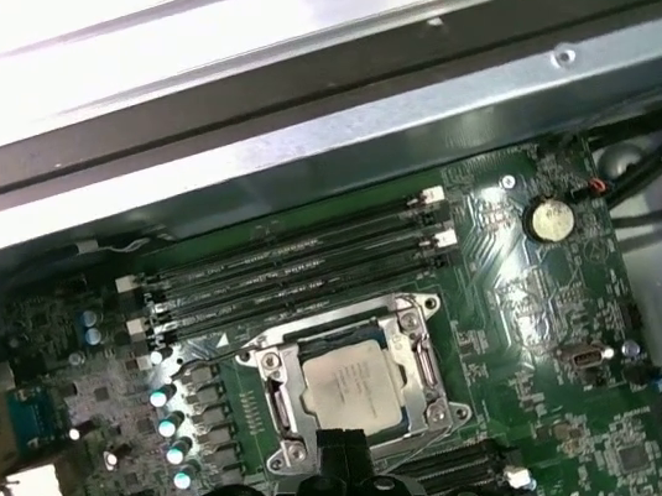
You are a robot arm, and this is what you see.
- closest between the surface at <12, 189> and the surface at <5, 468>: The surface at <12, 189>.
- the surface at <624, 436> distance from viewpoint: 24cm.
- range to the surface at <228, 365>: 24cm.
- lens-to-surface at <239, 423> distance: 24cm.
